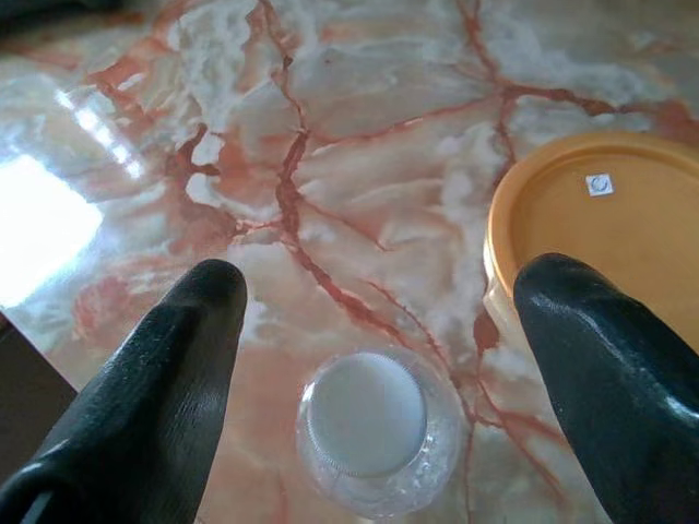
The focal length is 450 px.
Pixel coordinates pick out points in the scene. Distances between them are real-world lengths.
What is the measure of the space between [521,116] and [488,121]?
0.024m

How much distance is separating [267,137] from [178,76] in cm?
11.3

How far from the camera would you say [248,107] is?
0.348 meters

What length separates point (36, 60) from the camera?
0.404 metres

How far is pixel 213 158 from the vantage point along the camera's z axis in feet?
1.072

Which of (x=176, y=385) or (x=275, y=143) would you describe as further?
(x=275, y=143)

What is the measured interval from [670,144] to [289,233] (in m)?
0.216

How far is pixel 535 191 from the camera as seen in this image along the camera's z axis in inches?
8.76

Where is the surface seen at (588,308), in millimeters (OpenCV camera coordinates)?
(39, 8, 75)

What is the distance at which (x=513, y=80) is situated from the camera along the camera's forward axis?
1.097 feet

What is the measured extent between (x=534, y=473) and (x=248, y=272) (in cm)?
19.3

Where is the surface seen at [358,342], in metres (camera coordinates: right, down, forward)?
(0.002, 0.047, 0.252)

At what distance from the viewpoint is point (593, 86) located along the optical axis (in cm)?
32.5

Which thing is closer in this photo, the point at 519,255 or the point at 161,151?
the point at 519,255

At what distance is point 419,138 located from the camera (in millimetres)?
317

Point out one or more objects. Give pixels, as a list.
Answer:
- water bottle (366,419)

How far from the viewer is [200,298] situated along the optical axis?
0.264ft

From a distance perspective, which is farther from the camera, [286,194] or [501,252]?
[286,194]
